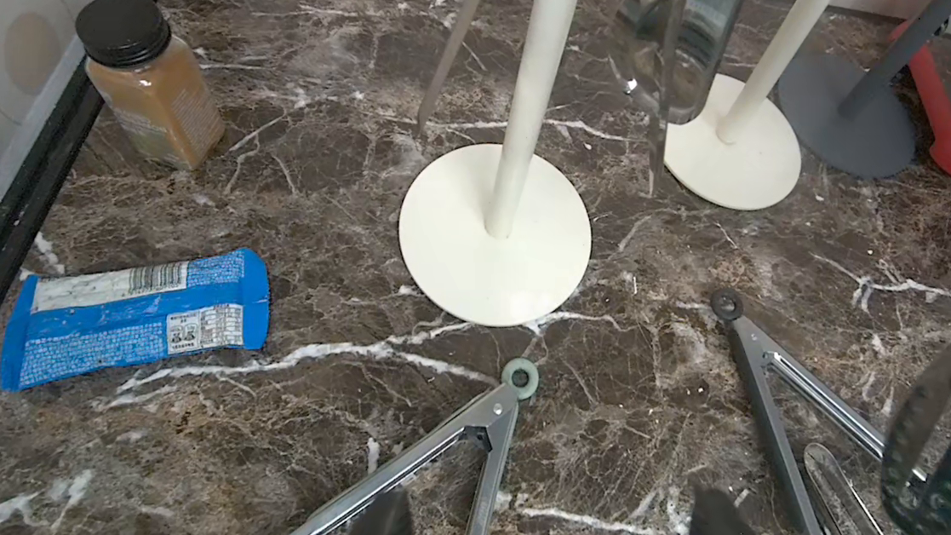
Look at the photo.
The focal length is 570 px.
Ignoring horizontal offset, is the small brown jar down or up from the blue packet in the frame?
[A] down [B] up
[B] up
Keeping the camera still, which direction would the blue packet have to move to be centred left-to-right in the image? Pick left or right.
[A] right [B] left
[A] right
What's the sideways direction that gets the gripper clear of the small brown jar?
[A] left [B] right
[B] right
